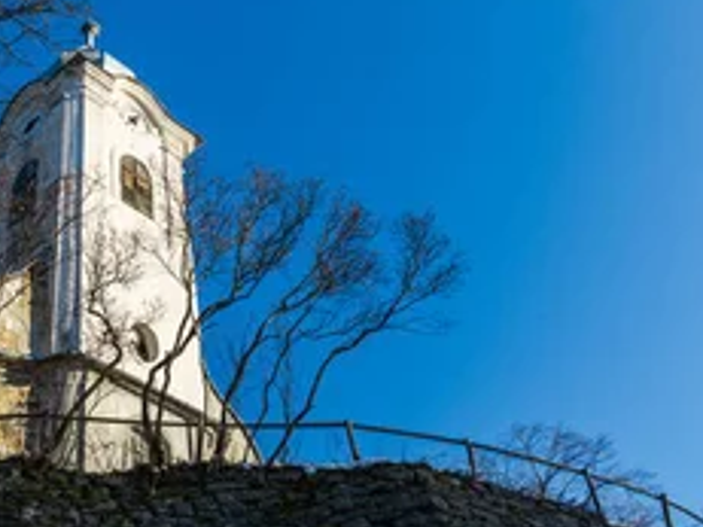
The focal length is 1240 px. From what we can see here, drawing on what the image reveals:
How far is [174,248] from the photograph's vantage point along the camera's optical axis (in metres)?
23.2

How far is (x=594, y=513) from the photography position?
1499cm

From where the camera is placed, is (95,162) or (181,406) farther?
(95,162)

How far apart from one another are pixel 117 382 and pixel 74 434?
1.35 meters

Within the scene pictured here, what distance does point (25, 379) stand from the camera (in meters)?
19.3

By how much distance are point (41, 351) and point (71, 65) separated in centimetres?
714

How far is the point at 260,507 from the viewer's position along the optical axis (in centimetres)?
1295

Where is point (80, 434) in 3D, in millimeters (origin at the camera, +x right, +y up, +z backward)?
(-3421, -2150, -15488)

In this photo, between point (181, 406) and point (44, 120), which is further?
point (44, 120)

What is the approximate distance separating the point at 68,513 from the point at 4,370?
7604mm

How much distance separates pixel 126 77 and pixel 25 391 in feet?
27.8

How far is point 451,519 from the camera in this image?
12826 mm

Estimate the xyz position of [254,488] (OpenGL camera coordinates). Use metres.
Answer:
(-1.05, -2.37, -13.22)

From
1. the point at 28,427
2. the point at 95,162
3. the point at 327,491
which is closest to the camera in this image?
the point at 327,491

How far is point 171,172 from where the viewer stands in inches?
993

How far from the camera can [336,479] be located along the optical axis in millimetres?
13451

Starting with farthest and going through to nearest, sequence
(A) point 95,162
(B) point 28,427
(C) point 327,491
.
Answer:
(A) point 95,162, (B) point 28,427, (C) point 327,491

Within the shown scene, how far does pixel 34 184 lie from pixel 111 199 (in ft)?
5.06

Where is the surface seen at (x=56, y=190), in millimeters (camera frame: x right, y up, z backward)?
(-5379, 1318, -22078)

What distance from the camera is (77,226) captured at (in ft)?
70.4

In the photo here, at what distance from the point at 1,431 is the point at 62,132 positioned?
7383 mm

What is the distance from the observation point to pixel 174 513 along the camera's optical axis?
12.7 meters
